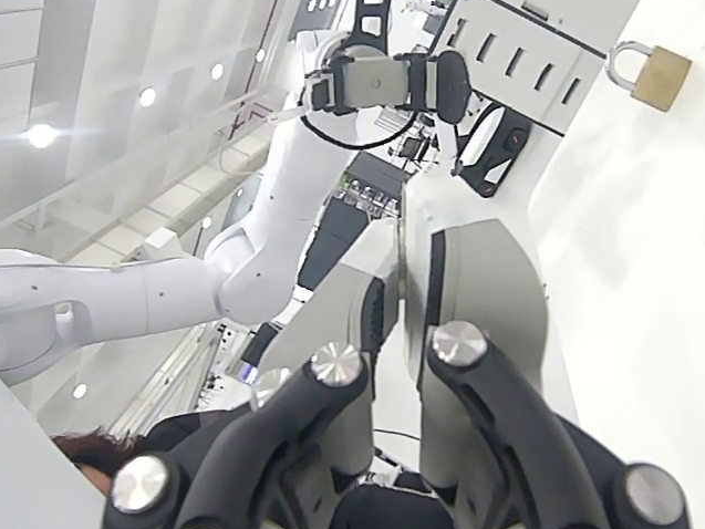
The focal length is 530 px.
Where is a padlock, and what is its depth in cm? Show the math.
Location: (663, 72)
Opposite edges: (632, 96), (655, 47)
Size in pixels = sqrt((655 - 632)^2 + (96 - 47)^2) = 54 px
Actual size ≈ 4.2 cm
Distance from the camera = focal length * actual size / size in pixels = 530 * 4.2 / 54 = 41.2 cm
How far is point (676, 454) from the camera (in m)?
0.260
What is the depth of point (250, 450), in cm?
7.0
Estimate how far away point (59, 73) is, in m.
4.104
